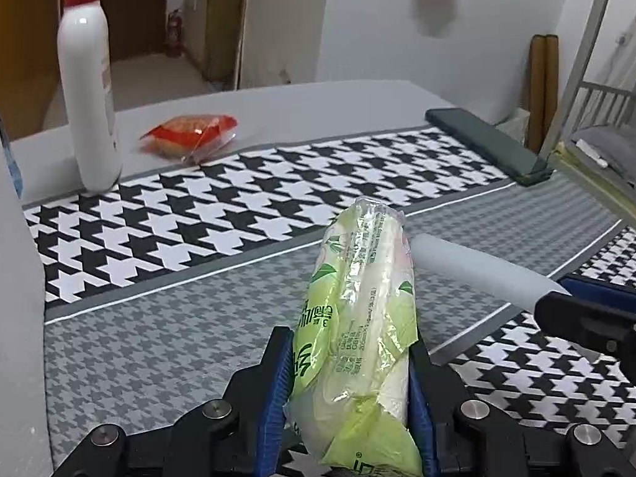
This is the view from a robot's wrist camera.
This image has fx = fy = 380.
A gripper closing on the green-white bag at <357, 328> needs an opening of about 3.4cm.
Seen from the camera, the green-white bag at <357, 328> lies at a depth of 9.9cm.
